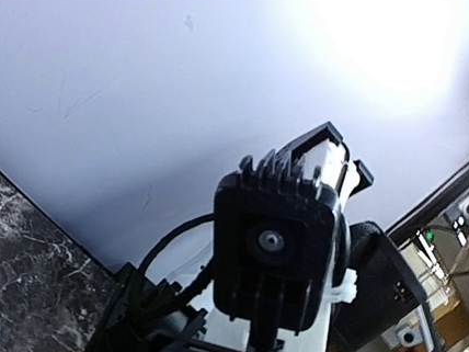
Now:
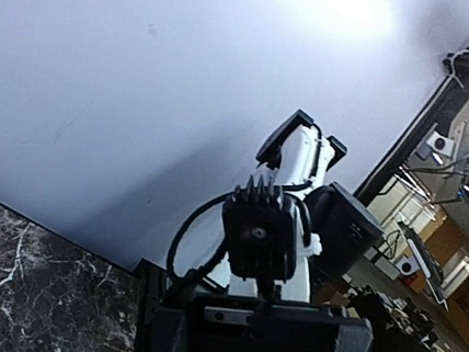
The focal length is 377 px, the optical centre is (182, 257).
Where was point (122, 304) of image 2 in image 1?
[87, 301]
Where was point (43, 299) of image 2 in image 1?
[1, 271]
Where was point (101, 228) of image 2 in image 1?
[92, 219]
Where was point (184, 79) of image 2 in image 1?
[211, 80]
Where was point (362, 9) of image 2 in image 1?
[415, 46]
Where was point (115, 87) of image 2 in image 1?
[138, 73]
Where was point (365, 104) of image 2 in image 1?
[400, 149]
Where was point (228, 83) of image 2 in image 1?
[256, 94]
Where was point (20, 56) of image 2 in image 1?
[51, 22]
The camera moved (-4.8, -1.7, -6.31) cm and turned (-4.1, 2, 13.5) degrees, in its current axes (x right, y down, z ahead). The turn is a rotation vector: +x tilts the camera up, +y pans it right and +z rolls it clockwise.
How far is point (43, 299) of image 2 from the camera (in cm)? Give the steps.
Same point in image 1: (1, 271)
Lens distortion: too large to triangulate
Depth ≈ 52.2 cm
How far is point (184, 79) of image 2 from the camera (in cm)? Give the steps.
Same point in image 1: (211, 80)
Lens distortion: too large to triangulate
Depth ≈ 59.5 cm
